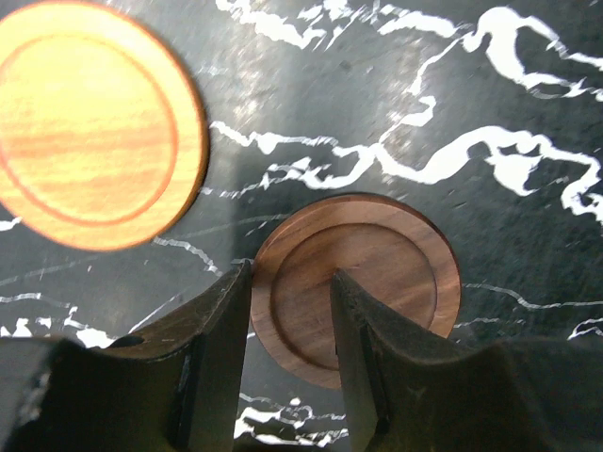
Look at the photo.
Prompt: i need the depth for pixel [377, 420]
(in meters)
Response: ~0.065 meters

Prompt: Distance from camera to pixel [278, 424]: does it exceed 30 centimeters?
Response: no

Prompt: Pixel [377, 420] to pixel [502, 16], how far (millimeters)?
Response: ~139 millimeters

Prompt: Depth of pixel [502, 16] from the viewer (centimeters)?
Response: ~12.9 centimeters

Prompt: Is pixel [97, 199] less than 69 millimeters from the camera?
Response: no

